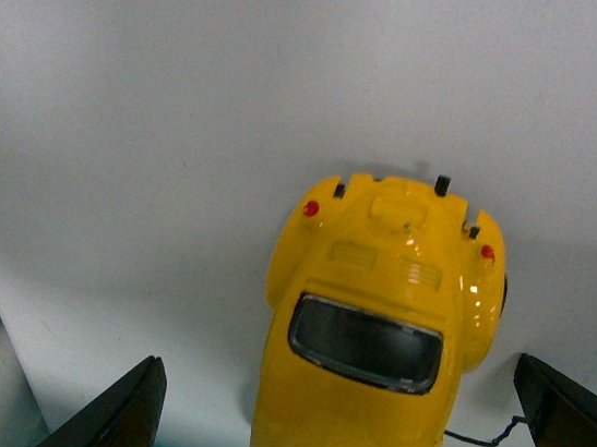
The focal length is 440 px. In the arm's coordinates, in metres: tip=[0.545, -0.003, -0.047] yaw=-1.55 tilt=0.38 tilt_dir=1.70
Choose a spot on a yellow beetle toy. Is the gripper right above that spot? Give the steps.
Yellow beetle toy: pixel (378, 360)
Where the gripper would land: (332, 359)
Gap right in the picture ≈ 0.011 m
Gap up in the picture ≈ 0.019 m
Picture right, in the arm's axes = (cos(yaw), sin(yaw)) = (cos(-1.55), sin(-1.55)) = (0.021, -1.000)
Picture up, in the arm's axes = (-sin(yaw), cos(yaw)) = (1.000, 0.021)
Move = gap right × picture right + gap up × picture up = 0.011 × (0.021, -1.000) + 0.019 × (1.000, 0.021) = (0.019, -0.011) m
Goal = tip + move = (0.545, -0.003) + (0.019, -0.011) = (0.564, -0.014) m
Length of the move = √(0.019² + (-0.011)²) = 0.022 m
Lined up (within 0.02 m)? 0.022 ≥ 0.02, so no
